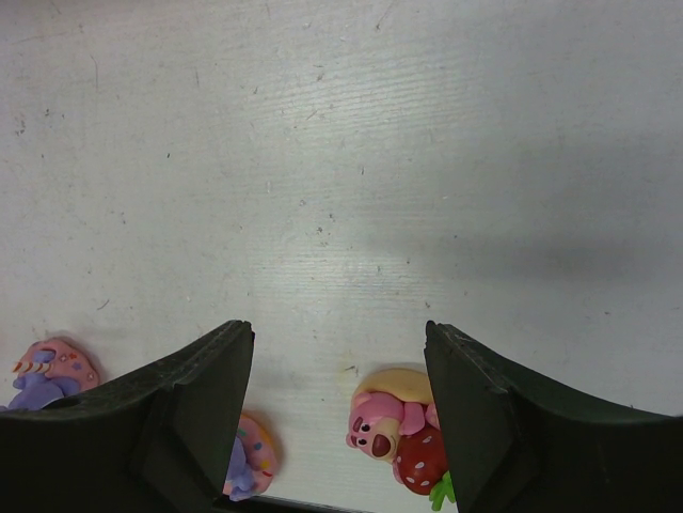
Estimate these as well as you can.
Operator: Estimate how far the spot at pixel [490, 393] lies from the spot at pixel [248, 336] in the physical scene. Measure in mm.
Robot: Around 84 mm.
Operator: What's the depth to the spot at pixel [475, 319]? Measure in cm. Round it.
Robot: Around 22 cm.
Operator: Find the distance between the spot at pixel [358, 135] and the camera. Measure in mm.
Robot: Around 216 mm.
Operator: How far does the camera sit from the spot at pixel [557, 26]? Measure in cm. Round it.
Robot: Around 18 cm.
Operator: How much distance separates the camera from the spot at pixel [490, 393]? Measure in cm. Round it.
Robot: Around 9 cm.
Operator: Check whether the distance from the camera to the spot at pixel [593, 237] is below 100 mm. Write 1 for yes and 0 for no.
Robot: 0
